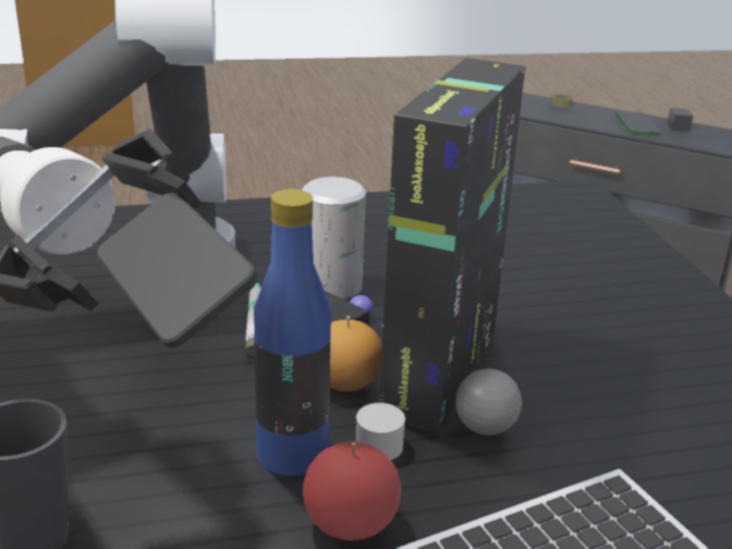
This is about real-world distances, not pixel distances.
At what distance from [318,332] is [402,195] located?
125 millimetres

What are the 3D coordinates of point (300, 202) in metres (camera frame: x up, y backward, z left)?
(0.052, -0.658, 0.047)

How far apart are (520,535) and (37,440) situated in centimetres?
35.6

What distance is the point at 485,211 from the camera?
0.79 meters

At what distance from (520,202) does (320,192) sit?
1.318ft

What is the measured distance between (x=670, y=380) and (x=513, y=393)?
0.20m

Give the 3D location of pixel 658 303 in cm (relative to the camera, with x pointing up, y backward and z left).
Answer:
(-3.2, -102.1, -32.7)

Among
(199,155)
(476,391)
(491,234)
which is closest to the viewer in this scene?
(476,391)

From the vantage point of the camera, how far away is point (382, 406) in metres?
0.78

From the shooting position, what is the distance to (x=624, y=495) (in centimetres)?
71.3

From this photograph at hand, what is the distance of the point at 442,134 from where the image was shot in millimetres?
680

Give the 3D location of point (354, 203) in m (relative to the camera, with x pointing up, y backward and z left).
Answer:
(0.073, -0.947, 0.012)

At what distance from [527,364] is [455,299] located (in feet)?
0.61

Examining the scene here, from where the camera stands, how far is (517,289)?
3.408 feet

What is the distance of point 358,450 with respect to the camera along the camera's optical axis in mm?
674

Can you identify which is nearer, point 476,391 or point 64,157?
point 64,157

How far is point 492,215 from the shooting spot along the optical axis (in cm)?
82.5

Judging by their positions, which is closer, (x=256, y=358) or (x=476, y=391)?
(x=256, y=358)

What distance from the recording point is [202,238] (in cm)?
59.6

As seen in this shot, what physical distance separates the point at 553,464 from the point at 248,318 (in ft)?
1.13

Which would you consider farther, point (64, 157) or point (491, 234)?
point (491, 234)

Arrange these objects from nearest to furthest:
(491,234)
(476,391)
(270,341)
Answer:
(270,341)
(476,391)
(491,234)

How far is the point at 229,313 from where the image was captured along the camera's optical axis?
97.0 cm
